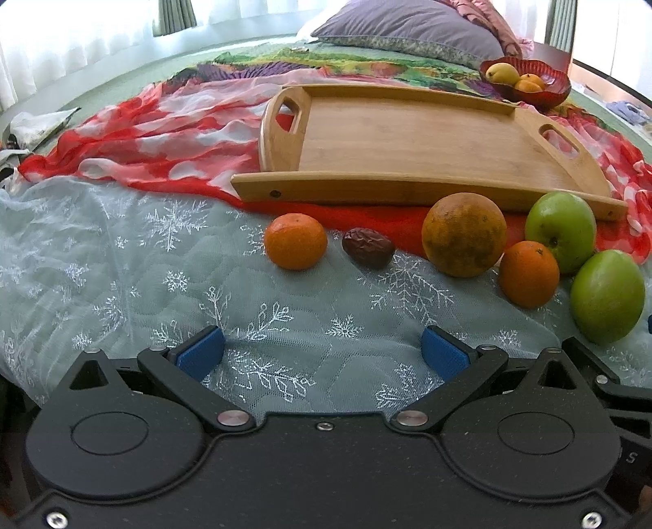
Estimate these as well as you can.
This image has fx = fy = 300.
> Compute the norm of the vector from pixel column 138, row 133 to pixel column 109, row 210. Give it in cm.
About 16 cm.
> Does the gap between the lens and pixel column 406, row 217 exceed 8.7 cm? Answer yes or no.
Yes.
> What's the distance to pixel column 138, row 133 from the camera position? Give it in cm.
About 32 cm.
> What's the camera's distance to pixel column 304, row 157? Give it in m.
About 0.26 m.
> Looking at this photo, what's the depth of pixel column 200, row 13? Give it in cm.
About 122 cm.
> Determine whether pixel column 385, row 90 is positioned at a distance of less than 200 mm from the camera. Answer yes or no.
No.
